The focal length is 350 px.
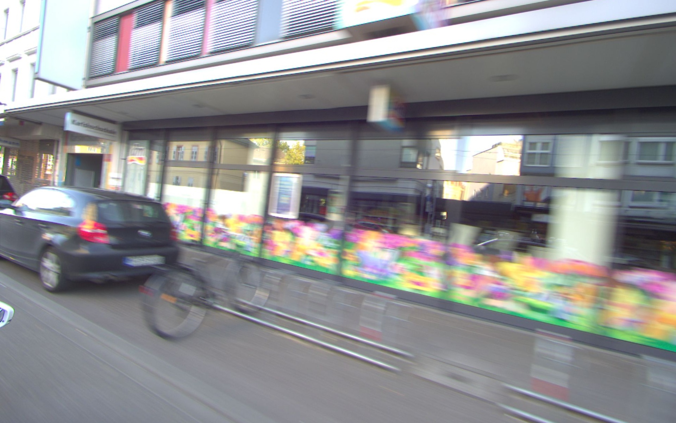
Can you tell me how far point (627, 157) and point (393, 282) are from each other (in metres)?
3.84

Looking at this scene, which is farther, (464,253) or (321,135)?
(321,135)

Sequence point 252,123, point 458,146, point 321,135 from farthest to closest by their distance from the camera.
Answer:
point 252,123 > point 321,135 > point 458,146

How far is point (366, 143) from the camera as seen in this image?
24.8ft

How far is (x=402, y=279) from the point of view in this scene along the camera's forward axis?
6.26 meters

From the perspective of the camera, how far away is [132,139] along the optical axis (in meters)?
11.1

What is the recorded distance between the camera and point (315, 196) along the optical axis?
18.1 metres

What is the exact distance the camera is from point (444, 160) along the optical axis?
7195 millimetres

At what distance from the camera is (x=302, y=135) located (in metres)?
7.55

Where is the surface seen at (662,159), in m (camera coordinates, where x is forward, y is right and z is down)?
(5.96, 5.54, -1.02)

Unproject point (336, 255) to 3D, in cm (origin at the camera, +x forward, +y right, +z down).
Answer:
(700, -6, 67)

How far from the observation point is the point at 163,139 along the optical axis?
1007cm

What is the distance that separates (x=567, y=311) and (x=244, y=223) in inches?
260

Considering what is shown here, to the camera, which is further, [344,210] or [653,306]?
[344,210]

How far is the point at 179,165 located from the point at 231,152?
2.02 metres

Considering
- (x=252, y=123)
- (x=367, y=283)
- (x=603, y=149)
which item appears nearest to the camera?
(x=603, y=149)

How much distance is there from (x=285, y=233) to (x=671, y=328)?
6.41 m

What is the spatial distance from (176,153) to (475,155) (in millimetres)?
9134

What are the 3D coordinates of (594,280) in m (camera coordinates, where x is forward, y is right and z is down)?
(4.92, 3.61, 0.80)

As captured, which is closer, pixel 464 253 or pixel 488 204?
pixel 464 253

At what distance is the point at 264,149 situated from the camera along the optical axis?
824cm

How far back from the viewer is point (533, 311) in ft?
17.0

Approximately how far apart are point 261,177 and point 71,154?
10010 millimetres
